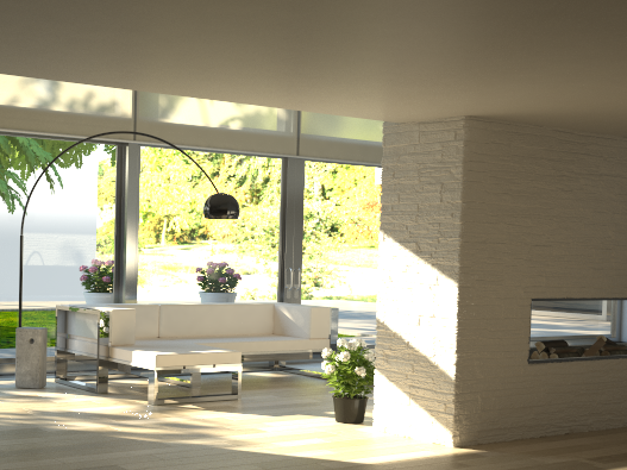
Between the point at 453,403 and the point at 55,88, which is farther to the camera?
the point at 55,88

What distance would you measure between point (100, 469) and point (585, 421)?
11.2 feet

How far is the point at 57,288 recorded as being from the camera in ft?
30.0

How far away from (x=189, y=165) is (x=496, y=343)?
4308 millimetres

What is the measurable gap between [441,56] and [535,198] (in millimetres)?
2455

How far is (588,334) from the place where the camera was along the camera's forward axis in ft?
46.2

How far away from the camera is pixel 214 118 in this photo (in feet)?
32.9

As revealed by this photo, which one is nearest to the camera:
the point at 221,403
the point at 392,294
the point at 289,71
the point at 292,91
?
the point at 289,71

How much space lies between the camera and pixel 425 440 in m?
6.45

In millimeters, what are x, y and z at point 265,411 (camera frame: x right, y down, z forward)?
(-336, 1247, 7419)

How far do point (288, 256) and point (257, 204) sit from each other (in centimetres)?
63

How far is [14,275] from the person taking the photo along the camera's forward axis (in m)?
8.90

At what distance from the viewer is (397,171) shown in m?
6.72

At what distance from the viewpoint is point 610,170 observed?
720 centimetres

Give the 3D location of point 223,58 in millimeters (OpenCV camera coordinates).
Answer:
(-391, -756, 4573)

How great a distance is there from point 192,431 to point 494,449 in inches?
71.8

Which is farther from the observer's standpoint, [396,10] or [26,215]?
[26,215]

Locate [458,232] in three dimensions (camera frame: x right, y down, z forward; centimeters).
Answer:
(85, -1, 631)

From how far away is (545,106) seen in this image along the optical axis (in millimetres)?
5893

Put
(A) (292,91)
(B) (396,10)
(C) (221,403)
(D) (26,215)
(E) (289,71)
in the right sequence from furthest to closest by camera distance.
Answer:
(D) (26,215) → (C) (221,403) → (A) (292,91) → (E) (289,71) → (B) (396,10)

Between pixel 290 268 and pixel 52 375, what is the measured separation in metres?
2.76

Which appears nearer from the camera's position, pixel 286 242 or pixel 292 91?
pixel 292 91

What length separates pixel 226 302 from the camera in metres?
9.59
